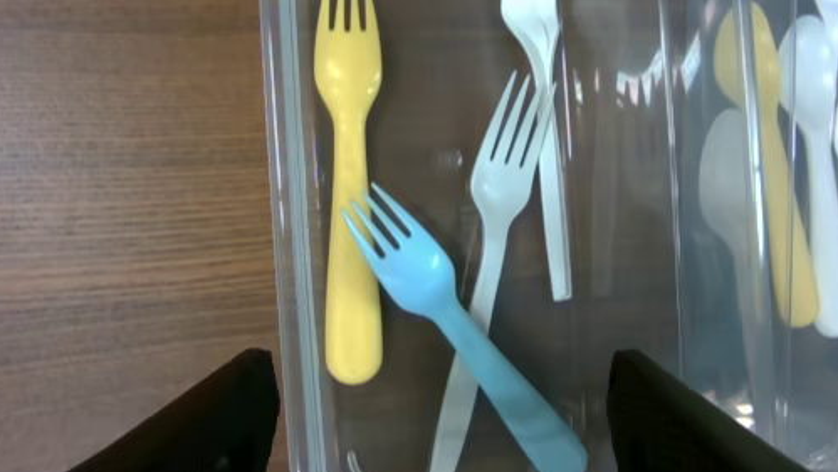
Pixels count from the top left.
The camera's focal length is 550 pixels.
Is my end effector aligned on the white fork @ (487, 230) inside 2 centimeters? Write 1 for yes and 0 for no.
0
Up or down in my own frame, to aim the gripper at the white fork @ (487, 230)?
down
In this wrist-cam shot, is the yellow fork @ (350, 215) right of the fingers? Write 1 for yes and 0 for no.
0
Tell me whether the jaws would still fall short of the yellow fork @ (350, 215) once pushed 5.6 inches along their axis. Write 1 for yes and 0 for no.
0
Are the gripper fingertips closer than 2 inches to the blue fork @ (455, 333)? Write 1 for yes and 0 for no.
0
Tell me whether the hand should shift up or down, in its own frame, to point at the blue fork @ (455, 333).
down
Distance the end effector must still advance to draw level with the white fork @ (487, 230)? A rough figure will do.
approximately 5 inches
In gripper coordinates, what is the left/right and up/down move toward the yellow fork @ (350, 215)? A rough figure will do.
left by 1 inch, then down by 1 inch
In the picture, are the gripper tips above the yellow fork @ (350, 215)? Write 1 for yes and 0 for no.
0
